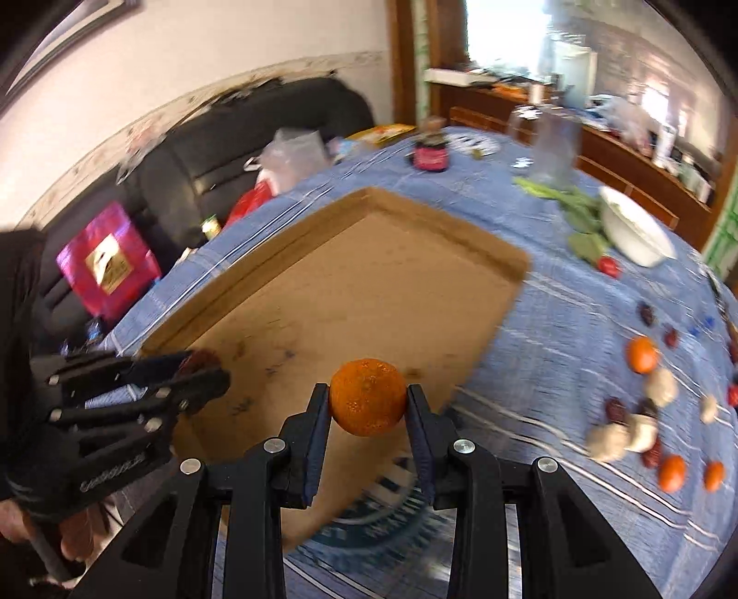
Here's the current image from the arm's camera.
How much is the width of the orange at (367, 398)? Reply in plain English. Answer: Edge to edge, the orange at (367, 398) spans 1.2 inches.
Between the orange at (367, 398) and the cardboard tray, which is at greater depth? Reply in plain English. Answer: Seen from the camera, of the orange at (367, 398) and the cardboard tray the further one is the cardboard tray.
